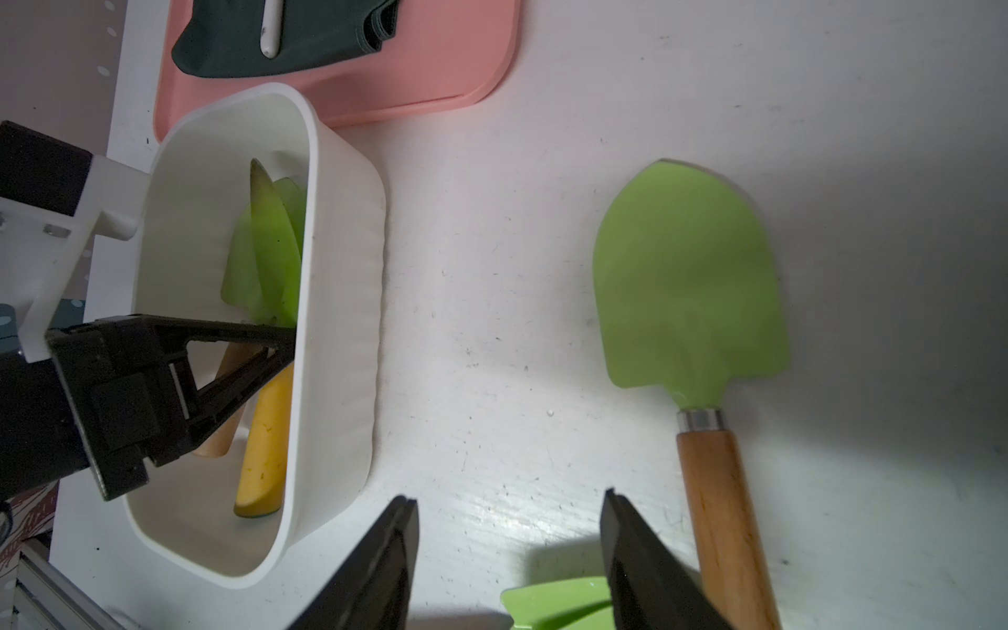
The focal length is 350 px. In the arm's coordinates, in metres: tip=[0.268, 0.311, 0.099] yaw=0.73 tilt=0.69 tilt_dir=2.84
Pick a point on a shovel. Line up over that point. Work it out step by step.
Shovel: at (691, 320)
Where the gripper would land: (576, 441)
Error right in the image ≈ 0.054 m
Error up in the image ≈ 0.055 m
Image right, in the arm's axes = (cos(yaw), sin(yaw)) = (cos(0.73), sin(0.73)) = (0.745, 0.667)
Image up, in the arm's axes = (-sin(yaw), cos(yaw)) = (-0.667, 0.745)
Move = error right × image right + error up × image up = 0.054 × (0.745, 0.667) + 0.055 × (-0.667, 0.745) = (0.004, 0.077) m
Goal = tip + move = (0.268, 0.311) + (0.004, 0.077) = (0.272, 0.388) m
Distance to move = √(0.004² + 0.077²) = 0.077 m
Already lined up (within 0.02 m)? 0.077 ≥ 0.02, so no
